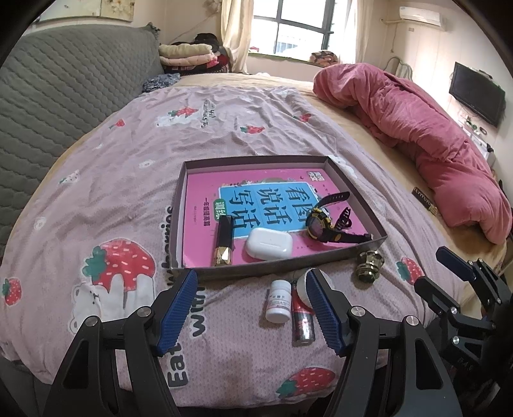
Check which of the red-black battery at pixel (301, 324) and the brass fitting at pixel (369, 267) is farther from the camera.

The brass fitting

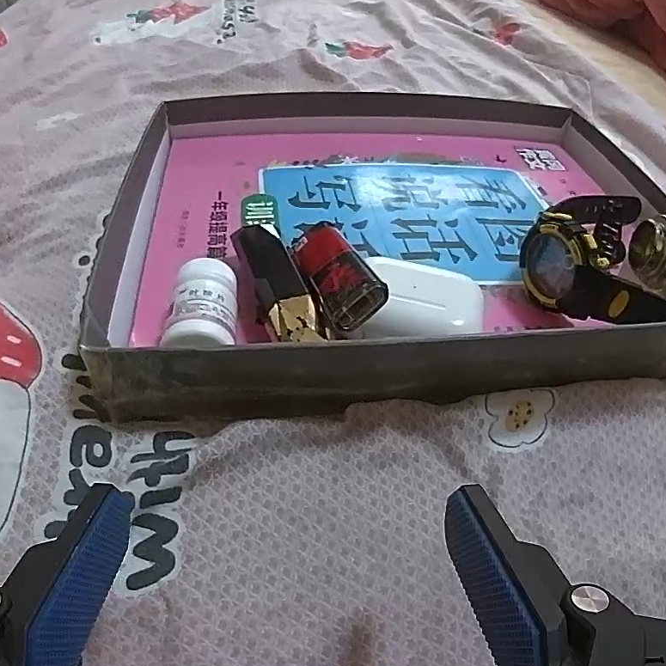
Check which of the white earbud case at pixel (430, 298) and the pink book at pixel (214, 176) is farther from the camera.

The pink book

